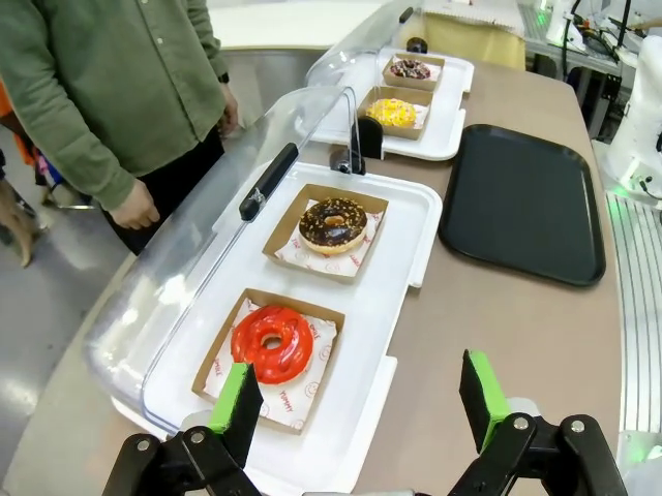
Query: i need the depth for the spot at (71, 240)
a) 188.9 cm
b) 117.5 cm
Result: a
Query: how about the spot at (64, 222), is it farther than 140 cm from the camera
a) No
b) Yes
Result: b
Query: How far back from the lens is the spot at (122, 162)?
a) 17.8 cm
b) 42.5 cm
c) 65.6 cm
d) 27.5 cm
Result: c
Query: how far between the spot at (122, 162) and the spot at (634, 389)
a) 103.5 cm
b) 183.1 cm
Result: a
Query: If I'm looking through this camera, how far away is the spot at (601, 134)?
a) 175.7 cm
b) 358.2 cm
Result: a
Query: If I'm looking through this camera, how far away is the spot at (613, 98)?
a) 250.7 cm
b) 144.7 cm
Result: b
